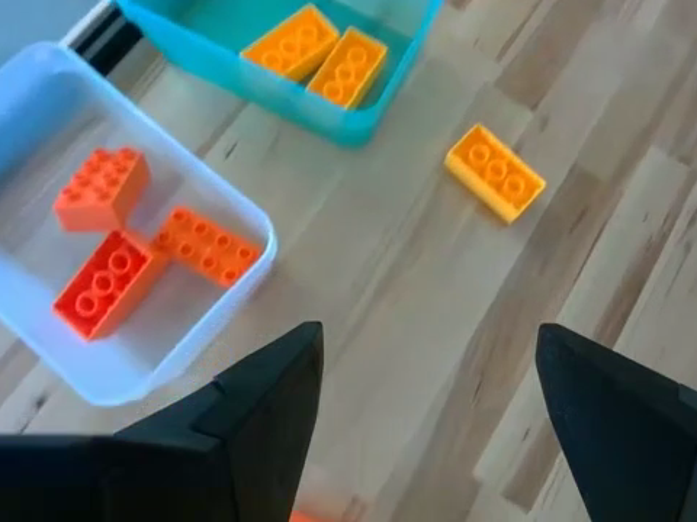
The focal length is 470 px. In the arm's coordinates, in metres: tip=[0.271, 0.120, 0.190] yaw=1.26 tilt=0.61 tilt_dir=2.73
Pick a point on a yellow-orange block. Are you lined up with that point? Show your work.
Yellow-orange block: at (490, 168)
Spot straight below the gripper: (390, 373)
Gap right in the picture ~ 0.068 m
Gap up in the picture ~ 0.139 m
Picture right, in the arm's axes = (cos(yaw), sin(yaw)) = (cos(1.26), sin(1.26)) = (0.306, 0.952)
Picture up, in the arm's axes = (-sin(yaw), cos(yaw)) = (-0.952, 0.306)
Move = gap right * picture right + gap up * picture up = 0.068 * (0.306, 0.952) + 0.139 * (-0.952, 0.306) = (-0.112, 0.107) m
Goal = tip + move = (0.271, 0.120) + (-0.112, 0.107) = (0.159, 0.227) m
Distance to move = sqrt((-0.112)**2 + 0.107**2) = 0.155 m
Lined up (within 0.02 m)? 0.155 >= 0.02, so no
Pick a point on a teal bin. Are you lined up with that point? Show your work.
Teal bin: at (170, 23)
Spot straight below the gripper: (390, 373)
Gap right in the picture ~ -0.137 m
Gap up in the picture ~ 0.200 m
Picture right, in the arm's axes = (cos(yaw), sin(yaw)) = (cos(1.26), sin(1.26)) = (0.306, 0.952)
Picture up, in the arm's axes = (-sin(yaw), cos(yaw)) = (-0.952, 0.306)
Move = gap right * picture right + gap up * picture up = -0.137 * (0.306, 0.952) + 0.200 * (-0.952, 0.306) = (-0.232, -0.069) m
Goal = tip + move = (0.271, 0.120) + (-0.232, -0.069) = (0.039, 0.051) m
Distance to move = sqrt((-0.232)**2 + (-0.069)**2) = 0.242 m
Lined up (within 0.02 m)? 0.242 >= 0.02, so no
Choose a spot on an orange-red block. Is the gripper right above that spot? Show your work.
Orange-red block: at (109, 287)
Spot straight below the gripper: (390, 373)
Gap right in the picture ~ -0.172 m
Gap up in the picture ~ 0.049 m
Picture right, in the arm's axes = (cos(yaw), sin(yaw)) = (cos(1.26), sin(1.26)) = (0.306, 0.952)
Picture up, in the arm's axes = (-sin(yaw), cos(yaw)) = (-0.952, 0.306)
Move = gap right * picture right + gap up * picture up = -0.172 * (0.306, 0.952) + 0.049 * (-0.952, 0.306) = (-0.099, -0.149) m
Goal = tip + move = (0.271, 0.120) + (-0.099, -0.149) = (0.172, -0.029) m
Distance to move = sqrt((-0.099)**2 + (-0.149)**2) = 0.179 m
Lined up (within 0.02 m)? 0.179 >= 0.02, so no
